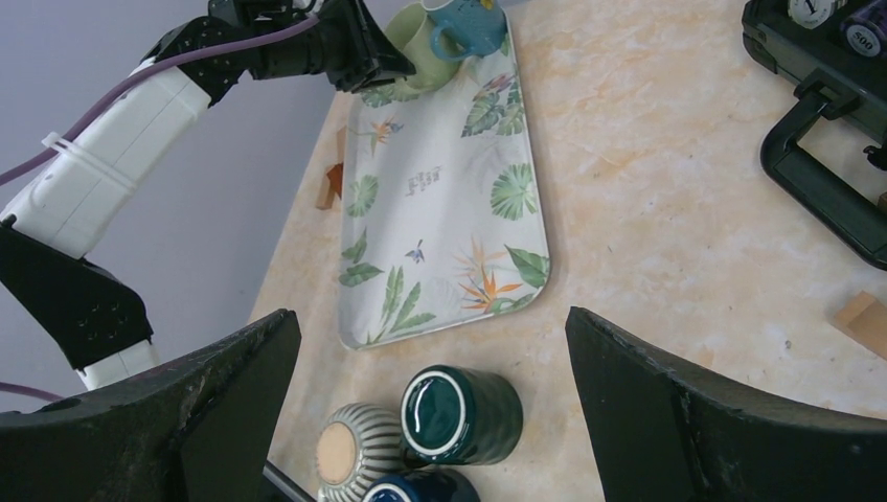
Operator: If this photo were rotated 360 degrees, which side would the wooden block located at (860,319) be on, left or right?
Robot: right
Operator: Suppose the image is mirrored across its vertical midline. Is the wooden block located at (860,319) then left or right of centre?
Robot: left
